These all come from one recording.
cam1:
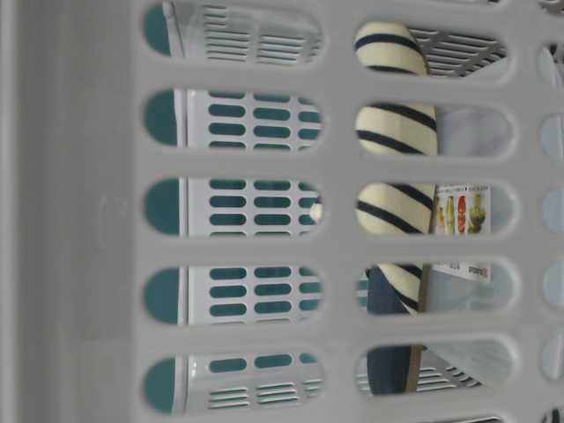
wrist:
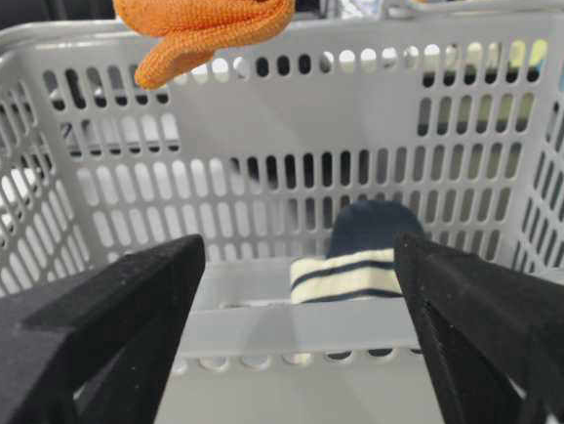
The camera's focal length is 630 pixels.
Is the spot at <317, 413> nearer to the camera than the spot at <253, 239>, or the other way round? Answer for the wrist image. The spot at <317, 413>, it seems.
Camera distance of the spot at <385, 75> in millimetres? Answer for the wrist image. Roughly 438 millimetres from the viewpoint.
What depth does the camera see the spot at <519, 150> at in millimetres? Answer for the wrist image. It's about 490 millimetres away.
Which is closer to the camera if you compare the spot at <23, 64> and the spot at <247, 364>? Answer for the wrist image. The spot at <247, 364>, I think.
